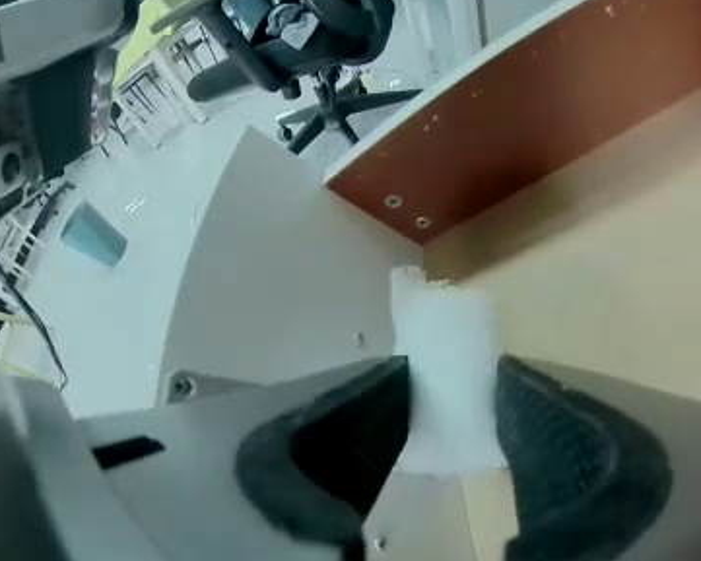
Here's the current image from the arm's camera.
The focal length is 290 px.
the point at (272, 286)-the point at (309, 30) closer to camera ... The point at (272, 286).
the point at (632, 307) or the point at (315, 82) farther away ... The point at (315, 82).
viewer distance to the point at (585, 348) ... 124 millimeters.
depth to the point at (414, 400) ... 117 millimeters.
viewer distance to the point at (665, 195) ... 94 millimeters.
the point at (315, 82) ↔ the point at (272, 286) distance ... 959 millimeters.
